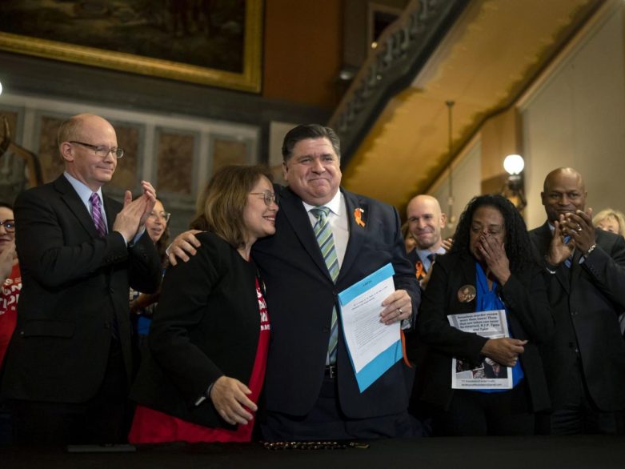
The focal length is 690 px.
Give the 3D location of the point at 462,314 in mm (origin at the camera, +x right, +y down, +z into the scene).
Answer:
(611, 323, 2778)

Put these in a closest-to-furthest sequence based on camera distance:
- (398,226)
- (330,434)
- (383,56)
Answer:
(330,434), (398,226), (383,56)

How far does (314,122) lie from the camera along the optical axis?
1118 centimetres

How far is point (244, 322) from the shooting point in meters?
2.08

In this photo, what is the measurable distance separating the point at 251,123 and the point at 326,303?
918 centimetres

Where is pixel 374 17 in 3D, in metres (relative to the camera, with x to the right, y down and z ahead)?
(1.11, -3.86, 12.17)

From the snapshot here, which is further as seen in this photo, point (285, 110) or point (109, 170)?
point (285, 110)

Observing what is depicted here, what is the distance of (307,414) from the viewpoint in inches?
84.3

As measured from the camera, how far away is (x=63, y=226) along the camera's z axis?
2349 millimetres

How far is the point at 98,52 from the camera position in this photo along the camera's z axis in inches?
408

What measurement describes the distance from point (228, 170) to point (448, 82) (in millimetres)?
6543

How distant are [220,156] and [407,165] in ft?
10.1

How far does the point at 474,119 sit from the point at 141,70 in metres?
5.08

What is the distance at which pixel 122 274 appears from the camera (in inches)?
97.9

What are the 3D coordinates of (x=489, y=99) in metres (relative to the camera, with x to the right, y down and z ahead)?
(2.28, -1.74, 8.81)

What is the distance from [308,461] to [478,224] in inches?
72.9

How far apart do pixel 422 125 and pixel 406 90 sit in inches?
30.0

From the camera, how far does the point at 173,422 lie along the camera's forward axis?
201 centimetres

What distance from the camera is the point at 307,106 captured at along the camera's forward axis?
37.3 feet

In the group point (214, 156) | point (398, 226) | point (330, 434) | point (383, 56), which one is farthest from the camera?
point (214, 156)

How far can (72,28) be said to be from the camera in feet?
34.0

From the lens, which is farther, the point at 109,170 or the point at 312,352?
the point at 109,170
